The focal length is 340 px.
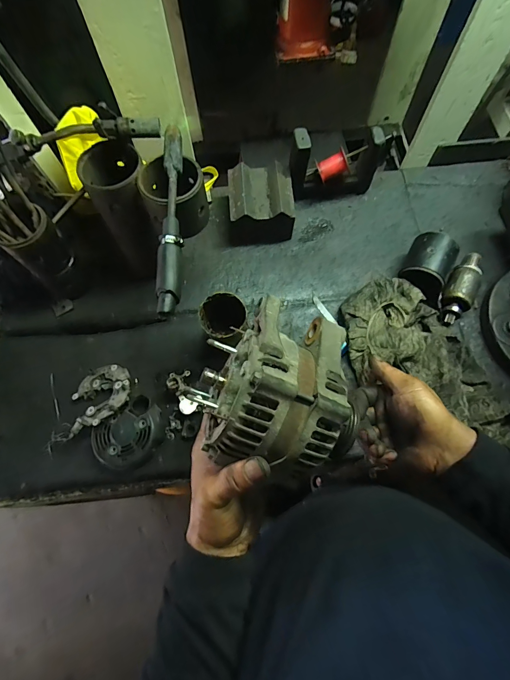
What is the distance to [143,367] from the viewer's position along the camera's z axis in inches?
24.64

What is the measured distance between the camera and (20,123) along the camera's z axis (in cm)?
51.8

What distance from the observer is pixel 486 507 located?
332mm

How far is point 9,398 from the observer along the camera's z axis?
1.956 feet

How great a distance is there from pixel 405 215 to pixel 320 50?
15.13 inches

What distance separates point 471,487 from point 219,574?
0.254 m

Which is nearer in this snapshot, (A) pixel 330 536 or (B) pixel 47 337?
(A) pixel 330 536

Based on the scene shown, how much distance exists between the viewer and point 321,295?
2.172 ft

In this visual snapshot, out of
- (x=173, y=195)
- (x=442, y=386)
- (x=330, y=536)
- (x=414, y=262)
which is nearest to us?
(x=330, y=536)

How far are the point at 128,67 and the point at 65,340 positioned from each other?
1.663 feet

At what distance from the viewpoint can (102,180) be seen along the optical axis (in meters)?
0.519

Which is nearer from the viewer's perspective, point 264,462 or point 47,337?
point 264,462

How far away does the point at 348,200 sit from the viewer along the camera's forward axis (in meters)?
0.733

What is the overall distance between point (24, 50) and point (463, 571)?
7.554ft

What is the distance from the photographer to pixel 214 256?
68.9 cm

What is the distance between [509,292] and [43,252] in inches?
31.31

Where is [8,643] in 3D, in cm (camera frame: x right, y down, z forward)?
(-86.8, 106.7, 121.0)

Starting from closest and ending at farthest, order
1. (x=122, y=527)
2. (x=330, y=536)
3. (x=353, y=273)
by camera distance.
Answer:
(x=330, y=536) → (x=353, y=273) → (x=122, y=527)

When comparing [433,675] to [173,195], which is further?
[173,195]

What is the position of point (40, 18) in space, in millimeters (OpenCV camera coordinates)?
(-947, -1420, 1520)

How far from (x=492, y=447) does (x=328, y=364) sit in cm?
19.8

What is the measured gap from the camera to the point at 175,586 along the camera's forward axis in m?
0.297

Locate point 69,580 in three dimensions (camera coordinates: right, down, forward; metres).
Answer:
(-0.666, 0.861, 1.234)
